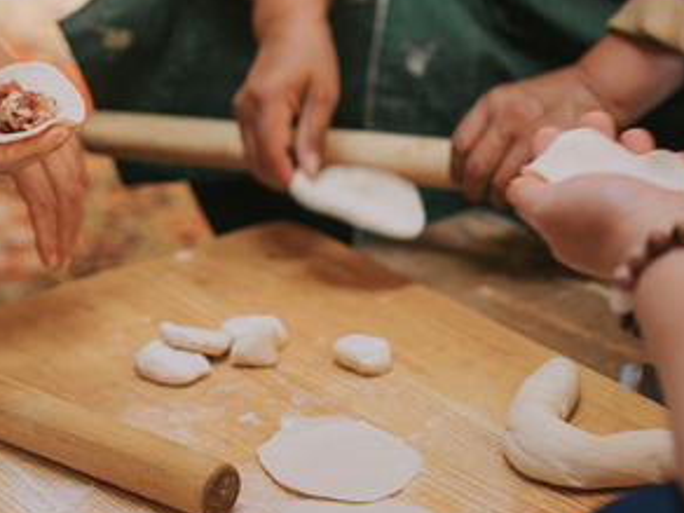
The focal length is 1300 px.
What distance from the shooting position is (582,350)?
1442 mm

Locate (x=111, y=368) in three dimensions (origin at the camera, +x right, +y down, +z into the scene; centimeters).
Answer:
(-22, 11, 125)

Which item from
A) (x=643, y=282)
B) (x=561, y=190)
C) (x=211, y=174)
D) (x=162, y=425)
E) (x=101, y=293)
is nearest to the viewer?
(x=643, y=282)

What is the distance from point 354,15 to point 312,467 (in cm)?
81

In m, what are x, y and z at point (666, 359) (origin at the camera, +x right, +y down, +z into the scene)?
(0.16, 0.05, 0.67)

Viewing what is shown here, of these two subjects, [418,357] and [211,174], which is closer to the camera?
[418,357]

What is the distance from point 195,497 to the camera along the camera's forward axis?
3.27 ft

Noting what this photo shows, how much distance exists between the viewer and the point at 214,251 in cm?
148

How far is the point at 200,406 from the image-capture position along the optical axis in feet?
3.91

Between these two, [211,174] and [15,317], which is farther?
[211,174]

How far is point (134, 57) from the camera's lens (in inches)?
70.4

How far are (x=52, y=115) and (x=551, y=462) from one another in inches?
21.9

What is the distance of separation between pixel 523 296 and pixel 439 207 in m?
0.22

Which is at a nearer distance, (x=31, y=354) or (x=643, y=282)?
(x=643, y=282)

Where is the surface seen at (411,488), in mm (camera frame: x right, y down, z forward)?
(57, 192, 1085)

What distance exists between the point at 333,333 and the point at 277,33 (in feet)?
1.44

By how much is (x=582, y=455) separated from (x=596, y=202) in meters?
0.29

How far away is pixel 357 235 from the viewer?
5.64ft

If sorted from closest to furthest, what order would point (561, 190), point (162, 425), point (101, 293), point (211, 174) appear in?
point (561, 190), point (162, 425), point (101, 293), point (211, 174)

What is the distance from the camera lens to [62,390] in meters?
1.21

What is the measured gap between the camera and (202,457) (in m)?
1.02

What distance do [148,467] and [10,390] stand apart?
0.53 ft

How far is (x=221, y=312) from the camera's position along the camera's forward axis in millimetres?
1352
